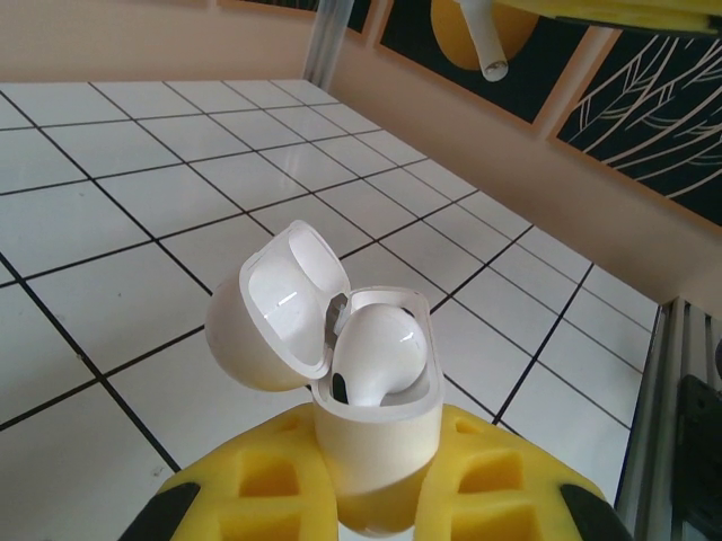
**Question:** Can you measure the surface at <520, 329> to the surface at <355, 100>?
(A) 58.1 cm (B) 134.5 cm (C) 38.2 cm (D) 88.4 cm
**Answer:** (A)

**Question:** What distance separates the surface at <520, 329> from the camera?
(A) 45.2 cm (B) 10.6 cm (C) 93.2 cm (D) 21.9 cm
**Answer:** (A)

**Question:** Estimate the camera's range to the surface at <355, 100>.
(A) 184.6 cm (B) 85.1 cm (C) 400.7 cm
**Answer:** (B)

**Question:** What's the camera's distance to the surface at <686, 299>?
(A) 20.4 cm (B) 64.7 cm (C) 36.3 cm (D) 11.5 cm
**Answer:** (B)

